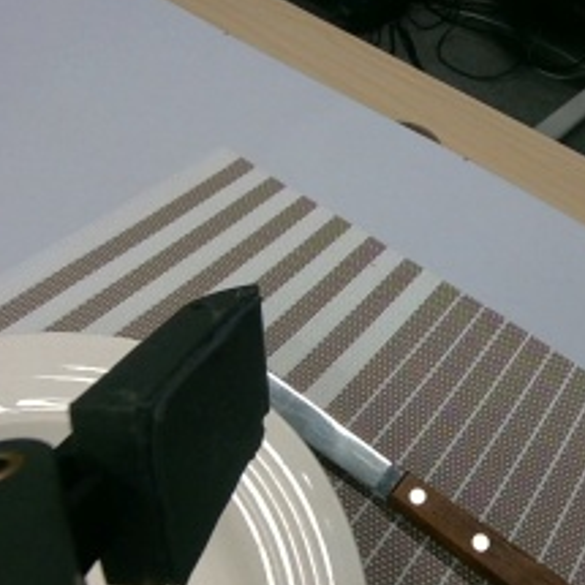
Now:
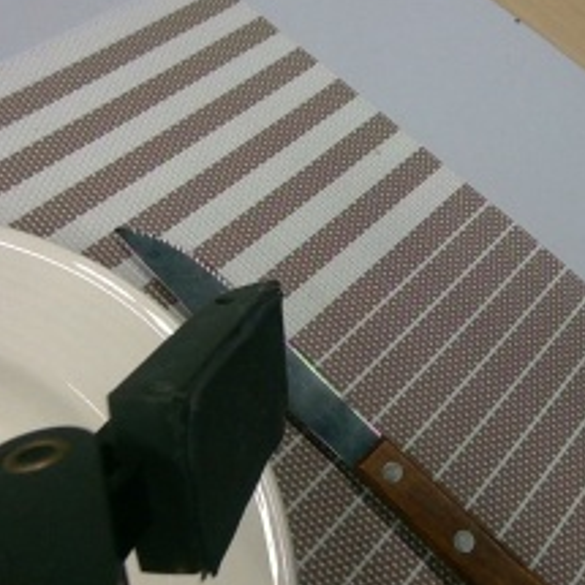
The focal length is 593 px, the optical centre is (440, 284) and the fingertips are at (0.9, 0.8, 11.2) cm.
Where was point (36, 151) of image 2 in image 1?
[113, 291]
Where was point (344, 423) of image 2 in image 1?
[374, 466]
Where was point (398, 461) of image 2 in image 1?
[421, 487]
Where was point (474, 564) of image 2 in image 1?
[492, 559]
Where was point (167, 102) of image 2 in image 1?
[208, 245]
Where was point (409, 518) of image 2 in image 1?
[436, 531]
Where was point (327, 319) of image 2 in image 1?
[351, 391]
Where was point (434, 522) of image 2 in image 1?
[456, 531]
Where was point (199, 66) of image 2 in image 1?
[229, 217]
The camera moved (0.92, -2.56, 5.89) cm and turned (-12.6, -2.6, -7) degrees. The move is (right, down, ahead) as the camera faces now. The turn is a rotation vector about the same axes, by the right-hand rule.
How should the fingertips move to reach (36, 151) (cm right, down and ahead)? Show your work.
In image 1: (113, 291)
Lens distortion: small
Corrected for the turn = (113, 291) rotated by (12.6, 2.6, 7) degrees = (148, 121)
Shift in x = 148 - 36 = 112 px
Pixels from centre = 148 - 440 = -292 px
Depth = (focal length * move right - pixels from centre * move ahead) / shift = (593 * 0.92 - (-292) * 5.89) / 112 = (545.56 - (-1719.88)) / 112 = 2265.44 / 112 = 20.2 cm
Right of the camera: about -13.9 cm
Down from the camera: about -4.6 cm
From the fingertips = (right, down, depth) - fingertips = (-13.9, -4.6, 20.2) - (0.9, 0.8, 11.2) = (-14.8, -5.4, 9.0) cm
Between the fingers? no
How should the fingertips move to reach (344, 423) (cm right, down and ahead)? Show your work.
In image 1: (374, 466)
Lens distortion: small
Corrected for the turn = (374, 466) rotated by (12.6, 2.6, 7) degrees = (390, 323)
Shift in y = 323 - 423 = -100 px
Pixels from centre = 323 - 284 = 39 px
Depth = (focal length * move down - pixels from centre * move ahead) / shift = (593 * (-2.56) - 39 * 5.89) / (-100) = (-1518.08 - 229.71) / (-100) = -1747.79 / (-100) = 17.5 cm
Right of the camera = (x - centre x) * depth / focal length = (344 - 440) * 17.5 / 593 = -2.8 cm
Down from the camera = (y - centre y) * depth / focal length = (423 - 284) * 17.5 / 593 = 4.1 cm
From the fingertips = (right, down, depth) - fingertips = (-2.8, 4.1, 17.5) - (0.9, 0.8, 11.2) = (-3.7, 3.3, 6.3) cm
Between the fingers? no
